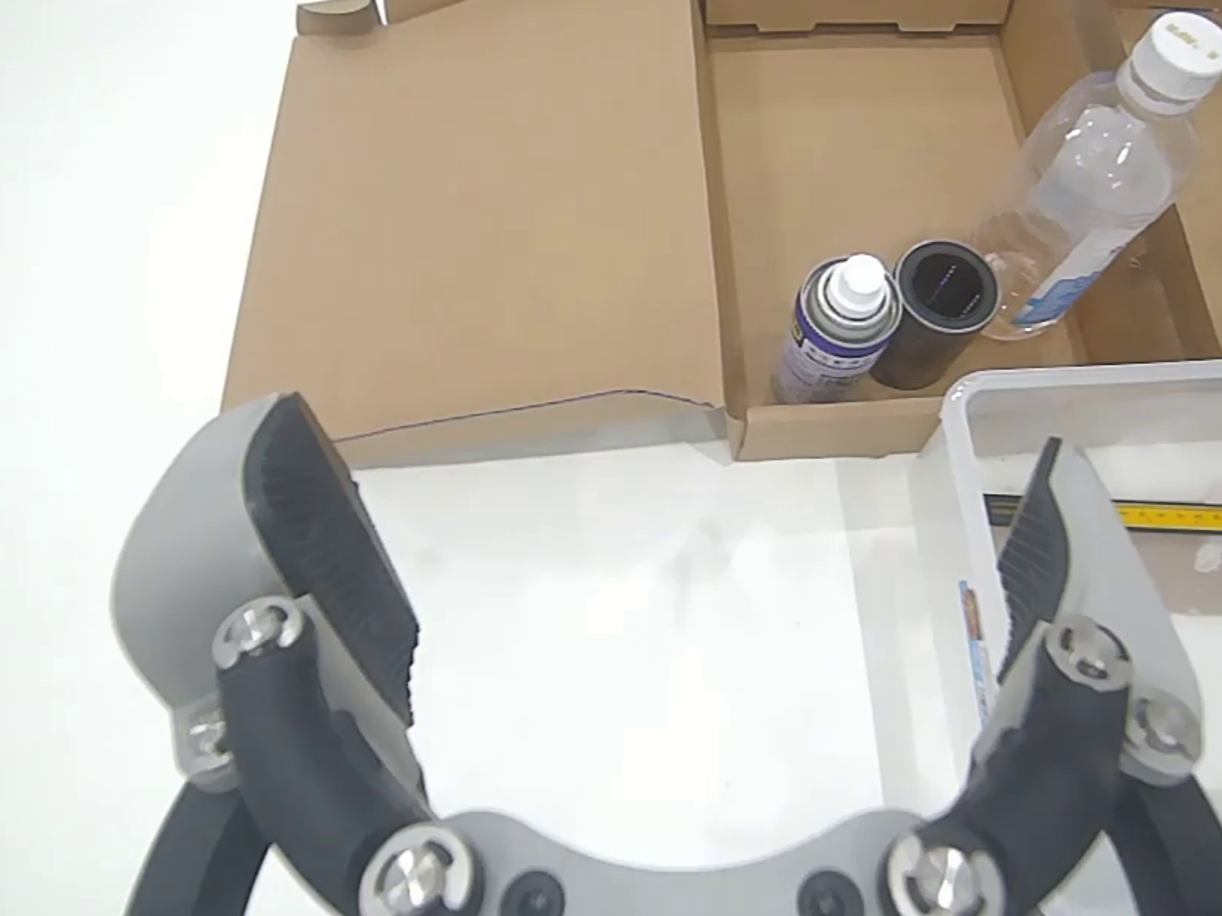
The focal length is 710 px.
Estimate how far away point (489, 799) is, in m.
0.318
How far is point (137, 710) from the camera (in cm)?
32.9
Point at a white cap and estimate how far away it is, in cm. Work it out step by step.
Pixel: (1179, 60)
Edge pixels: (1143, 99), (1214, 19)
Size in the image = sqrt((1214 - 1143)^2 + (99 - 19)^2) = 107 px
Actual size: about 3.6 cm
Distance from the camera = focal length * actual size / size in the image = 710 * 3.6 / 107 = 23.9 cm
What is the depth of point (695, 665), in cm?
33.9
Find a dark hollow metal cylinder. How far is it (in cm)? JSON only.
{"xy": [949, 288], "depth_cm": 34.0}
